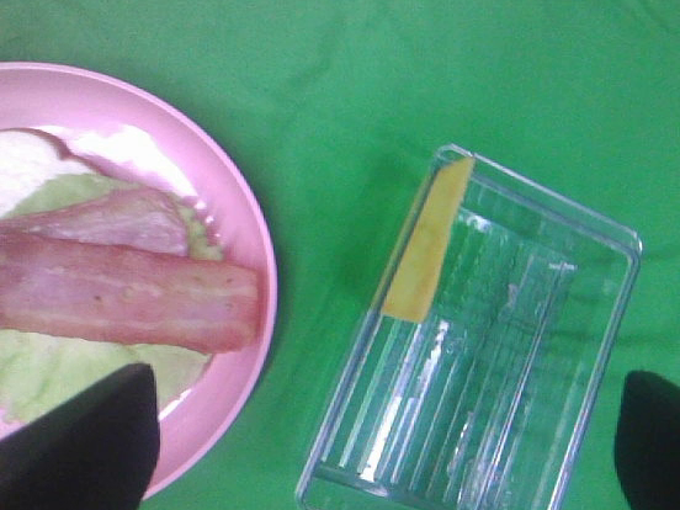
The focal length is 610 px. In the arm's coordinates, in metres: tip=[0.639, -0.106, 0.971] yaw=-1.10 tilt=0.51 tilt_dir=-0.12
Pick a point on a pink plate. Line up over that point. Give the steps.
Pink plate: pixel (111, 123)
Spot straight below the gripper: (269, 336)
Gap right in the image ~ -0.075 m
Gap up in the image ~ 0.102 m
Image right, in the arm's axes = (cos(yaw), sin(yaw)) = (cos(-1.10), sin(-1.10)) = (0.454, -0.891)
Image up, in the arm's axes = (-sin(yaw), cos(yaw)) = (0.891, 0.454)
Move = gap right * image right + gap up * image up = -0.075 * (0.454, -0.891) + 0.102 * (0.891, 0.454) = (0.057, 0.113) m
New position = tip + move = (0.639, -0.106) + (0.057, 0.113) = (0.696, 0.007) m
Distance to move = sqrt(0.057**2 + 0.113**2) = 0.127 m
Lined up to begin with (within 0.02 m)? 0.127 >= 0.02, so no
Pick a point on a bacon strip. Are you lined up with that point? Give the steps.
Bacon strip: pixel (64, 287)
Spot straight below the gripper: (269, 336)
Gap right in the image ~ -0.089 m
Gap up in the image ~ 0.023 m
Image right, in the arm's axes = (cos(yaw), sin(yaw)) = (cos(-1.10), sin(-1.10)) = (0.454, -0.891)
Image up, in the arm's axes = (-sin(yaw), cos(yaw)) = (0.891, 0.454)
Move = gap right * image right + gap up * image up = -0.089 * (0.454, -0.891) + 0.023 * (0.891, 0.454) = (-0.020, 0.090) m
New position = tip + move = (0.639, -0.106) + (-0.020, 0.090) = (0.619, -0.016) m
Distance to move = sqrt((-0.020)**2 + 0.090**2) = 0.092 m
Lined up (within 0.02 m)? 0.092 >= 0.02, so no
